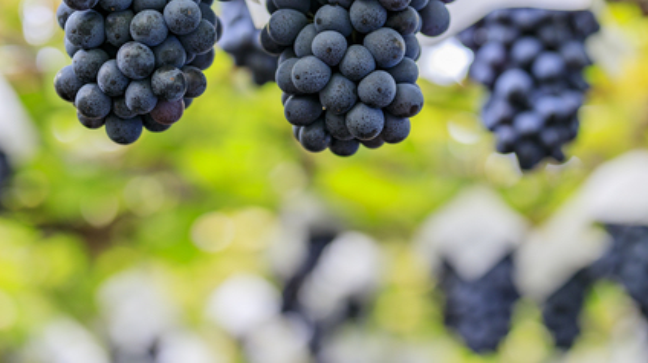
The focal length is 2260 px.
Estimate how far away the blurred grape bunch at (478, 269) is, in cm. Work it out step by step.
Edges: (485, 188), (467, 347)
Actual size ≈ 26.8 cm
Size in pixels = sqrt((485 - 467)^2 + (347 - 188)^2) = 160 px
Distance = focal length * actual size / size in pixels = 2260 * 26.8 / 160 = 378.6 cm
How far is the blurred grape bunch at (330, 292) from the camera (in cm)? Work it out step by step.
Edges: (325, 214), (316, 360)
Actual size ≈ 32.7 cm
Size in pixels = sqrt((325 - 316)^2 + (360 - 214)^2) = 146 px
Distance = focal length * actual size / size in pixels = 2260 * 32.7 / 146 = 506.2 cm
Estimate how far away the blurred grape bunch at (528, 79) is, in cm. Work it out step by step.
Edges: (528, 8), (528, 170)
Actual size ≈ 13.6 cm
Size in pixels = 170 - 8 = 162 px
Distance = focal length * actual size / size in pixels = 2260 * 13.6 / 162 = 189.7 cm
